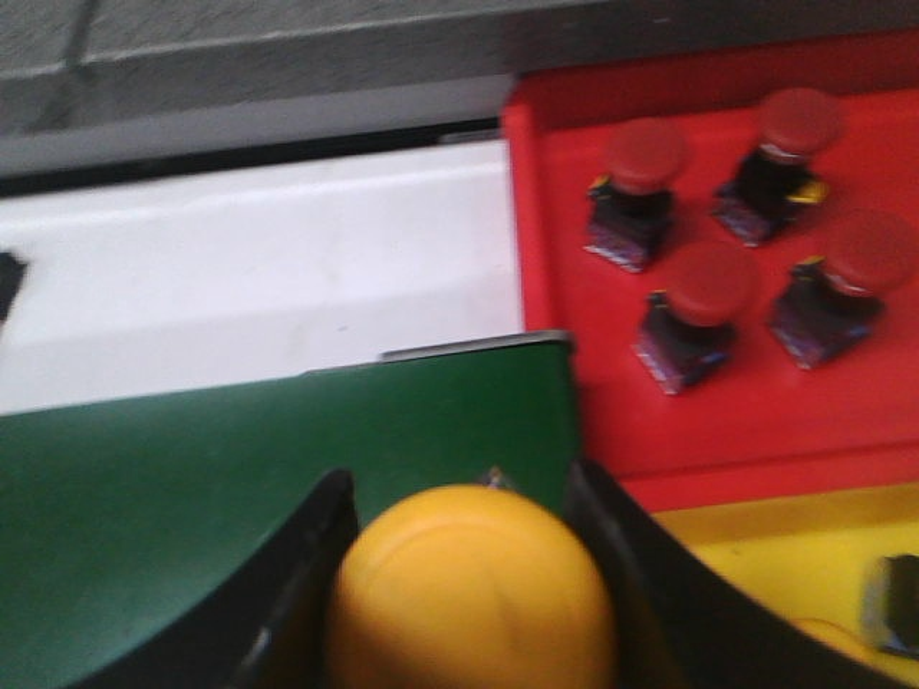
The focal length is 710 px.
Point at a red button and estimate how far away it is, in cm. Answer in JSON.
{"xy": [646, 154], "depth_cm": 31.4}
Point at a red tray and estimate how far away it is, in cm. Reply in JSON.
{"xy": [767, 429], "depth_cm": 32.7}
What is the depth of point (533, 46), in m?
0.36
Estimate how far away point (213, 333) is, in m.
0.38
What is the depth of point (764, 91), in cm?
40.4
